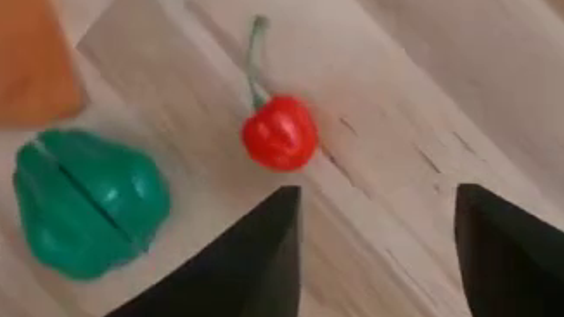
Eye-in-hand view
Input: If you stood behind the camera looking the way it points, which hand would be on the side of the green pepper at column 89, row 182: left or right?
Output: left
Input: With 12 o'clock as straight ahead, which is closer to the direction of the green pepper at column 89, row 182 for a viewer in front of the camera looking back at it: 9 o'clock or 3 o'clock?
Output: 3 o'clock
